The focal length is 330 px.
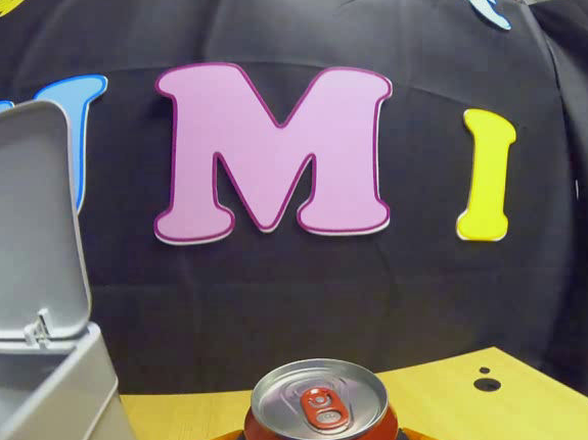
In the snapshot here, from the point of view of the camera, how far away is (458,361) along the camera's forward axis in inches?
23.64

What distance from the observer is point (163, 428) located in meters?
0.418

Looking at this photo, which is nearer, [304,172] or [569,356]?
[304,172]

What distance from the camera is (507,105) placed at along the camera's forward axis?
0.553 m

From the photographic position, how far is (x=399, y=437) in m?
0.101

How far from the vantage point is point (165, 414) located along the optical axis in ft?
1.501

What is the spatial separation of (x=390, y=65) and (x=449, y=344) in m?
0.648

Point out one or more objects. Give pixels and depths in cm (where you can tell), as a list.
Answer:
- bench [570,439]: 25.5 cm
- garbage bin [7,419]

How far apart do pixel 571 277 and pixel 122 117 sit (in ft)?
3.502

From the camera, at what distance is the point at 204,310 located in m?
0.494

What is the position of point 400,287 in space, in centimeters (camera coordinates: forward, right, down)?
(55.0, 19.1, 13.3)

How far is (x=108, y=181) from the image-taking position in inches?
16.95

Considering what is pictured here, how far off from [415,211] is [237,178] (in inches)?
11.73

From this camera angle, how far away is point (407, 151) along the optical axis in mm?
513

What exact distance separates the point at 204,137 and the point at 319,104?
6.94 inches

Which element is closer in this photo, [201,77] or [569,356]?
[201,77]

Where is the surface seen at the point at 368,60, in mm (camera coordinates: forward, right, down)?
(479, 112, -311)
